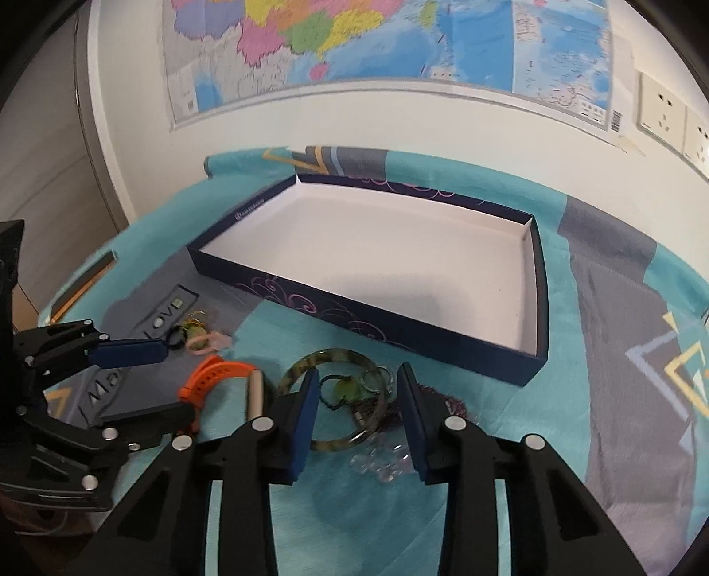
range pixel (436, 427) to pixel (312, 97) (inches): 18.0
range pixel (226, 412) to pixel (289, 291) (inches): 3.5
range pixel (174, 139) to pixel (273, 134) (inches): 15.9
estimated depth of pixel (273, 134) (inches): 16.0
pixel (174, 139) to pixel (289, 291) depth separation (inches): 13.5
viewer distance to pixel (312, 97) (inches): 13.1
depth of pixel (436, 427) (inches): 3.1
